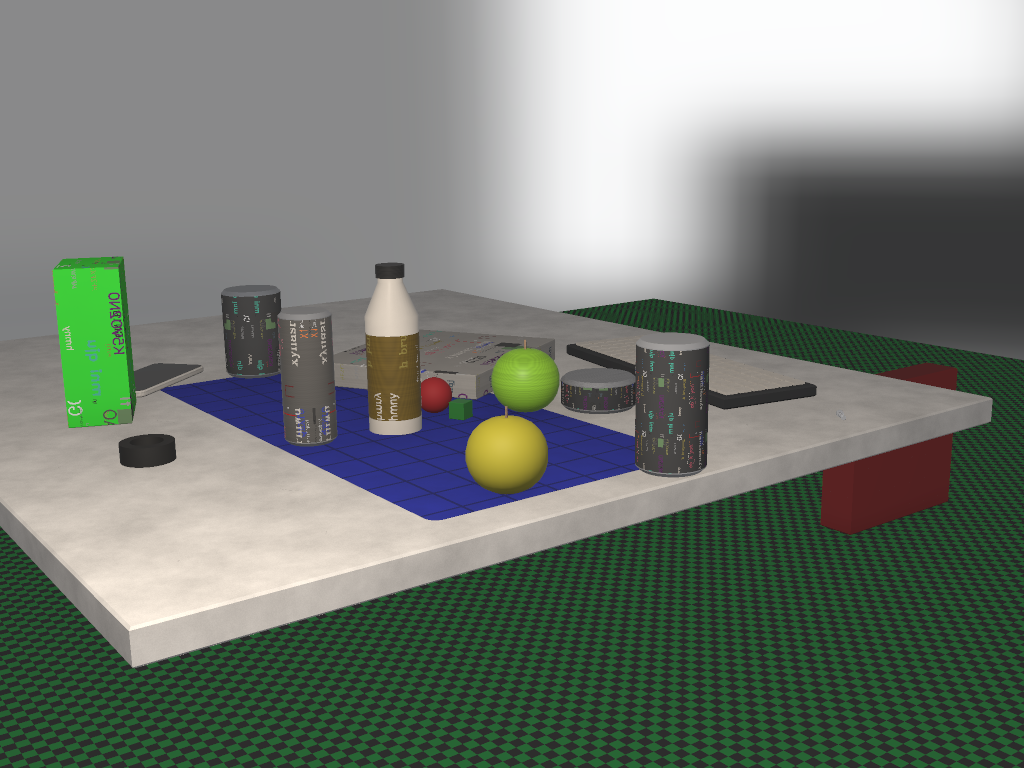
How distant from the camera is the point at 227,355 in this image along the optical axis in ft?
4.891

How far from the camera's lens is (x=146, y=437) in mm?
1148

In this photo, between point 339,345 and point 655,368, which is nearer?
point 655,368

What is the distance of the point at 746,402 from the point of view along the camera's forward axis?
1304 mm

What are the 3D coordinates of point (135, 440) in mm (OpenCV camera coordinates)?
(-367, 55, 1141)

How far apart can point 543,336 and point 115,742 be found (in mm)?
1221

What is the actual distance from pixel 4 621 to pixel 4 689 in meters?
0.373

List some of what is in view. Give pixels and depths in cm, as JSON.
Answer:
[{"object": "cube", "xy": [460, 409], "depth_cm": 126.4}, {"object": "can", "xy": [251, 330], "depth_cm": 146.9}]

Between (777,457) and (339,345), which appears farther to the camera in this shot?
(339,345)

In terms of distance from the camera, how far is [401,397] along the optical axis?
1203 millimetres

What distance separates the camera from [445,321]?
1875 millimetres

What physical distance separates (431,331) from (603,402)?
1.375ft

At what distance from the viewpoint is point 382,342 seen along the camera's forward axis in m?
1.190

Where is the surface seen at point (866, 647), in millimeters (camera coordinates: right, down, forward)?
(786, 584, 2597)

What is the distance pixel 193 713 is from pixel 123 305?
1333 mm

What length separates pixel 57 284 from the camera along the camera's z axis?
122.4 cm

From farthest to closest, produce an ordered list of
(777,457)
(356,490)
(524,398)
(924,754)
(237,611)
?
(924,754), (524,398), (777,457), (356,490), (237,611)

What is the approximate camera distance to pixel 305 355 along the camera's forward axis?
45.24 inches
